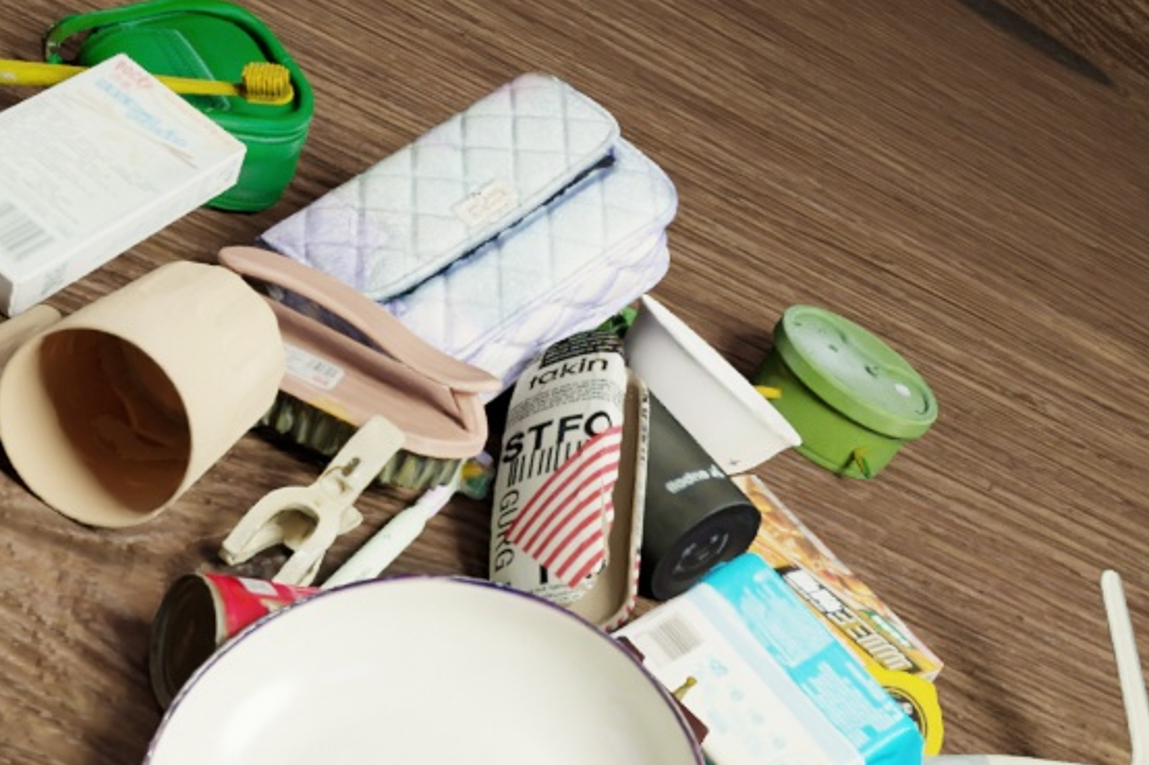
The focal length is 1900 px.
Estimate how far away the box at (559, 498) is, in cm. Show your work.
Edge pixels: (595, 330), (574, 614)
True size across the line of sight ≈ 13.5 cm
Size in pixels = √((595 - 574)² + (614 - 330)²) = 285 px
Depth = focal length × true size / size in pixels = 1900 × 13.5 / 285 = 90.0 cm
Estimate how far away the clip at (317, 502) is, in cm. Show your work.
Edge pixels: (392, 422), (272, 579)
True size across the line of sight ≈ 8.4 cm
Size in pixels = √((392 - 272)² + (579 - 422)²) = 198 px
Depth = focal length × true size / size in pixels = 1900 × 8.4 / 198 = 80.6 cm
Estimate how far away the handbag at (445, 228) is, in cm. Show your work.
Edge pixels: (262, 241), (676, 194)
True size across the line of sight ≈ 21.1 cm
Size in pixels = √((676 - 262)² + (241 - 194)²) = 417 px
Depth = focal length × true size / size in pixels = 1900 × 21.1 / 417 = 96.1 cm
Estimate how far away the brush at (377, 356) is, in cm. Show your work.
Edge pixels: (219, 251), (501, 392)
True size across the line of sight ≈ 14.3 cm
Size in pixels = √((501 - 219)² + (392 - 251)²) = 315 px
Depth = focal length × true size / size in pixels = 1900 × 14.3 / 315 = 86.3 cm
